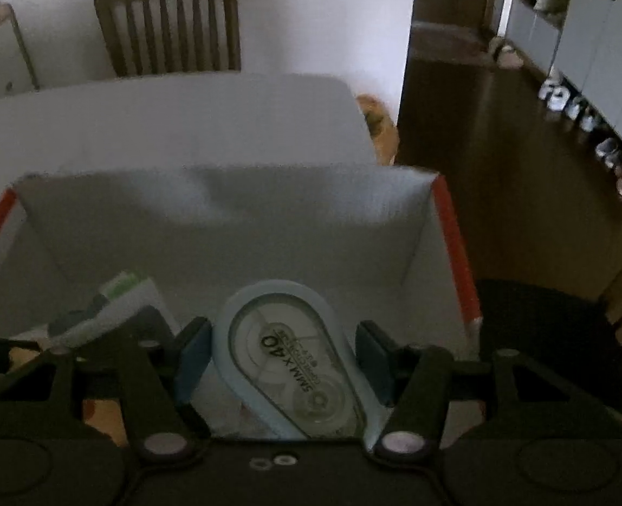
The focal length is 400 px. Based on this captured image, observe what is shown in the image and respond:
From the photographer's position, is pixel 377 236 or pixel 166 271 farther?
pixel 166 271

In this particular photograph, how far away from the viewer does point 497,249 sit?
1319 mm

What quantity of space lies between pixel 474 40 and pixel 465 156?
1.396 m

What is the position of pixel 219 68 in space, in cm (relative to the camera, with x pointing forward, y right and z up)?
(110.1, -27.0, 55.3)

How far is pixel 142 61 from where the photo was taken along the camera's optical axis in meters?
1.095

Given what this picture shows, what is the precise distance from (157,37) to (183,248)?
1.088 m

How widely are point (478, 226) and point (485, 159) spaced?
42.3 cm

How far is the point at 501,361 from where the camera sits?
0.086 meters

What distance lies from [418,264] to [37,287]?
0.882ft

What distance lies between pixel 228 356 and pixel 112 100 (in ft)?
1.601

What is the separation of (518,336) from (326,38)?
0.995 metres

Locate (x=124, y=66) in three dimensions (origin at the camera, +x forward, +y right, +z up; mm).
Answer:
(1090, -588, 589)

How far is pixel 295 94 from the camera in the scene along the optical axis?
1.555ft

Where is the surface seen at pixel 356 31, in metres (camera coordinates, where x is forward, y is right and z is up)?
(1.106, 0.148, 0.678)

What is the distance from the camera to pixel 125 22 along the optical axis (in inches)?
39.26

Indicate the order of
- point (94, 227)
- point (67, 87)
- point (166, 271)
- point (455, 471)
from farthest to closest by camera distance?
point (67, 87)
point (166, 271)
point (94, 227)
point (455, 471)

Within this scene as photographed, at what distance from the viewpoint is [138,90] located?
19.11 inches

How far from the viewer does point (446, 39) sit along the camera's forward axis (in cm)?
236.7

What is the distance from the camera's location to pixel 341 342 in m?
0.135

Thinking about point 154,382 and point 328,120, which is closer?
point 154,382

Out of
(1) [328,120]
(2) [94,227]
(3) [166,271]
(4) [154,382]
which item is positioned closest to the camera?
(4) [154,382]

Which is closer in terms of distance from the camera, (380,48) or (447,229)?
(447,229)

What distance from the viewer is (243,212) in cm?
24.3
